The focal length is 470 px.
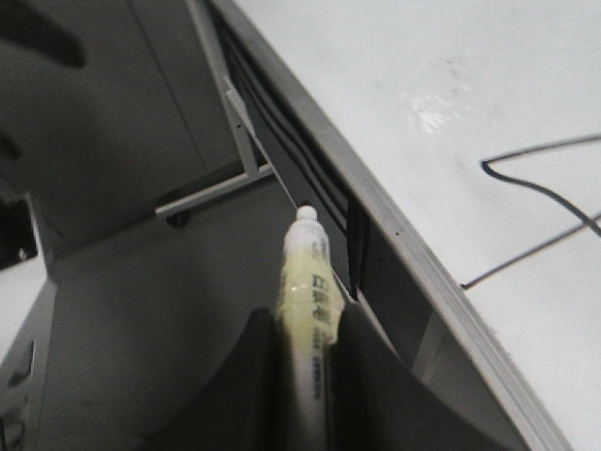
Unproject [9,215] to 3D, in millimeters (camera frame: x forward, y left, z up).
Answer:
(448, 270, 9)

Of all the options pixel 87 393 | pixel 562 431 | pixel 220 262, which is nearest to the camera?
pixel 562 431

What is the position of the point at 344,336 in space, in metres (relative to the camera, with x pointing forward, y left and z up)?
(0.098, -0.009, -0.023)

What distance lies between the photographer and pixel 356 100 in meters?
0.346

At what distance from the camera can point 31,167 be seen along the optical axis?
109.3cm

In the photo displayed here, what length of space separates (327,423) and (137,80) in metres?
1.050

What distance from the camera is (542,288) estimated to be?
0.247 meters

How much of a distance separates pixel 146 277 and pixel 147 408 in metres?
0.356

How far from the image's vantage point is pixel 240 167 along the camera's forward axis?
1.397 m

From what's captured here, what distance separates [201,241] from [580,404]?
1.240m

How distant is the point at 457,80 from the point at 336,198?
0.277m

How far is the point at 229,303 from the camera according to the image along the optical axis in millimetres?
1276

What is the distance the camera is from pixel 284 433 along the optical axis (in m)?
0.095

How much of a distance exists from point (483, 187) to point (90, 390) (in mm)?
1183

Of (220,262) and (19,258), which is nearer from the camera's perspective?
(19,258)

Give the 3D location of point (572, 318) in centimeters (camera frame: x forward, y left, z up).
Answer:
(23.6, -13.5, -4.6)

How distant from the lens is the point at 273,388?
9.2 cm

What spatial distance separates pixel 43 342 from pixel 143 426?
761 millimetres

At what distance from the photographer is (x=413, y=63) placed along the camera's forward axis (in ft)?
1.033

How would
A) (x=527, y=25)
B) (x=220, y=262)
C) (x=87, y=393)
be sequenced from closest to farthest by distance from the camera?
1. (x=527, y=25)
2. (x=87, y=393)
3. (x=220, y=262)

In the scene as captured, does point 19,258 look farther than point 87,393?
No

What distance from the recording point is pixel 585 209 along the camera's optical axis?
0.779ft

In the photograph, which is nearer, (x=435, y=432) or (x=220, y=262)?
(x=435, y=432)
